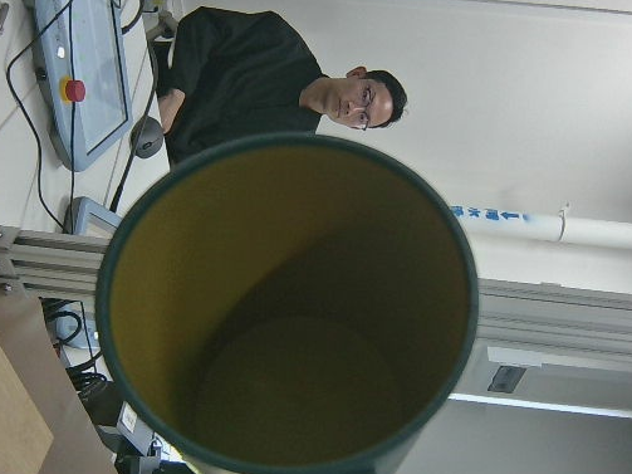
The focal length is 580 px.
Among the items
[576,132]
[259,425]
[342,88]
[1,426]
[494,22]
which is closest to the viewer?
[259,425]

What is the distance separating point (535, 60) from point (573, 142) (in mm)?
451

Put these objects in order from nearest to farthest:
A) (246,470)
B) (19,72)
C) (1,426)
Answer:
(246,470) < (1,426) < (19,72)

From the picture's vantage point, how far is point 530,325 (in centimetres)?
49.5

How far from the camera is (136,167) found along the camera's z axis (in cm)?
114.2

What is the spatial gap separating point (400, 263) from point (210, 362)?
7.5 centimetres

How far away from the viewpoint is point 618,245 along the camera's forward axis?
2.560m

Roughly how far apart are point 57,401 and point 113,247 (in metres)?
0.651

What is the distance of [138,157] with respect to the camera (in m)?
1.149

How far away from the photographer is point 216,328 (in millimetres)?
180

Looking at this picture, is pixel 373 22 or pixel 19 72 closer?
pixel 19 72

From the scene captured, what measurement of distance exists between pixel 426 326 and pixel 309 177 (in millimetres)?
48

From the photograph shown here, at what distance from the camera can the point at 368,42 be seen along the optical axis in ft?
7.977

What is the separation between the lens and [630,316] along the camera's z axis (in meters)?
0.484

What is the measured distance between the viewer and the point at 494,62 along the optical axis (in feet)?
7.975

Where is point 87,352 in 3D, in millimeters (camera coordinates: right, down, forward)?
(-348, 176, 880)

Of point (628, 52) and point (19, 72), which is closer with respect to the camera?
point (19, 72)

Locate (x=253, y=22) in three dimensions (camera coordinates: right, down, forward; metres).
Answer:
(-0.189, -0.646, 1.773)

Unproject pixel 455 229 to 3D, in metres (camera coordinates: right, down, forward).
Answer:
(0.030, -0.002, 0.125)

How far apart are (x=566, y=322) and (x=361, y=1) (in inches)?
82.04

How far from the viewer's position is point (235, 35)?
1749 millimetres

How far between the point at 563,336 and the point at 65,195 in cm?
70.3

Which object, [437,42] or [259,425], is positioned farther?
[437,42]
